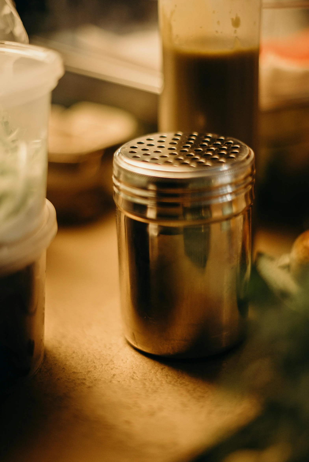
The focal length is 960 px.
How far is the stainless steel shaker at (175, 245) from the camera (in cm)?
45.2
